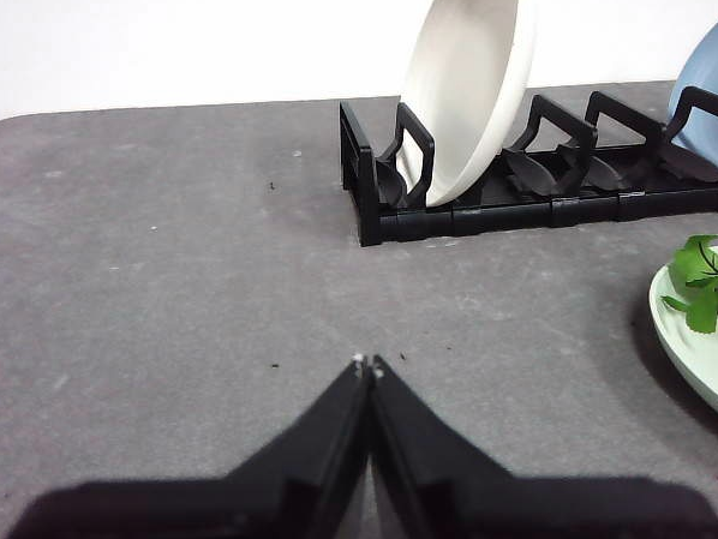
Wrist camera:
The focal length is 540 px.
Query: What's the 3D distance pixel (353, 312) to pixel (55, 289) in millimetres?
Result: 202
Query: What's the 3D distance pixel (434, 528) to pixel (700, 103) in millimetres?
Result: 556
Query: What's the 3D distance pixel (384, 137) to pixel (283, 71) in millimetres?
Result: 203
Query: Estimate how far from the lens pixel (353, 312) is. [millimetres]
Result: 348
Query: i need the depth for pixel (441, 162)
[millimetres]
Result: 420
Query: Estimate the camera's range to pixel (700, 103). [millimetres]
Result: 494
